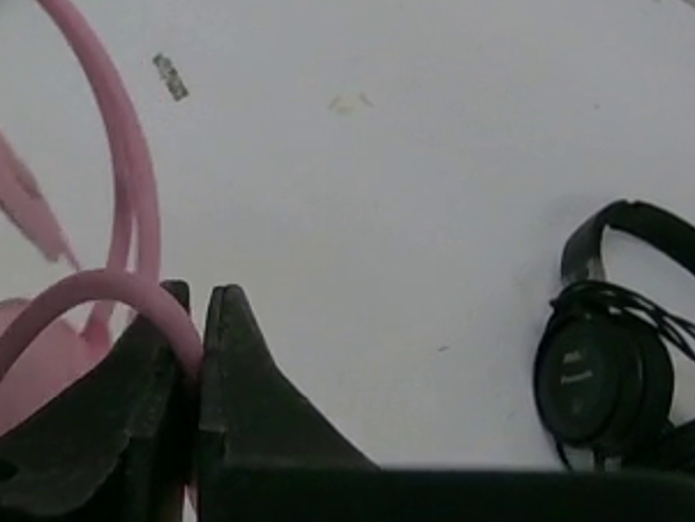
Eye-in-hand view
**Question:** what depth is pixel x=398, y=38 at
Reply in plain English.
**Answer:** Maybe 0.559 metres.

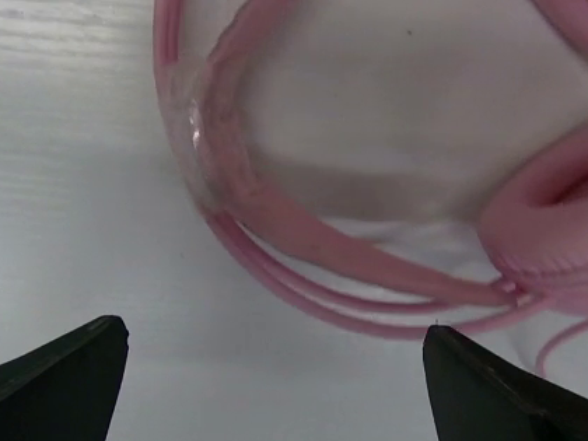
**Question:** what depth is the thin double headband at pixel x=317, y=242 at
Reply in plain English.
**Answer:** Maybe 0.190 metres.

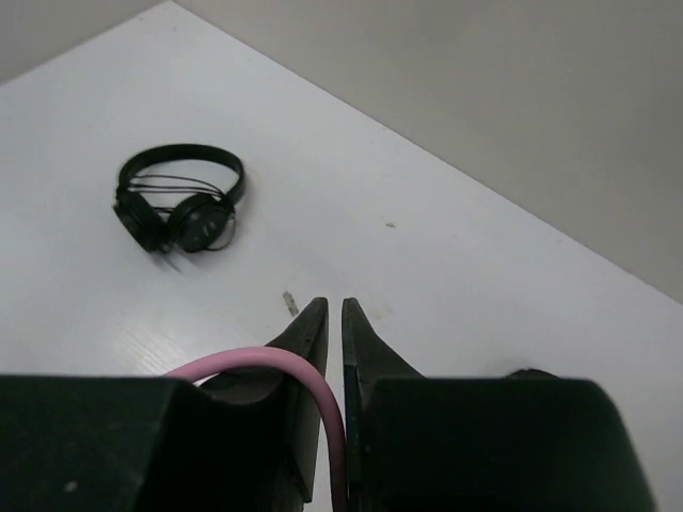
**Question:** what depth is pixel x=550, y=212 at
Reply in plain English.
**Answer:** Maybe 0.561 metres.

